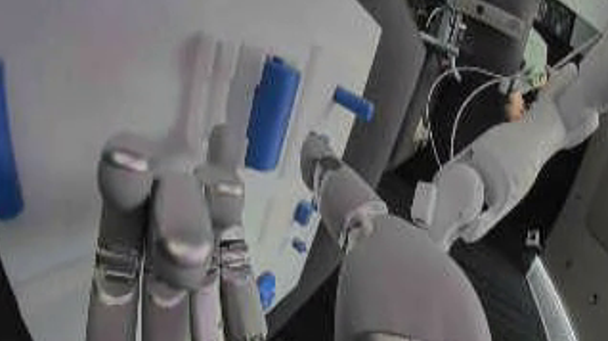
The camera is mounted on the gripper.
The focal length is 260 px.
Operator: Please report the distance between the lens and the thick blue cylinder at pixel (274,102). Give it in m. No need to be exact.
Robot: ~0.16 metres.
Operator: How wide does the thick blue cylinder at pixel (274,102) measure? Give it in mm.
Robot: ~26 millimetres.
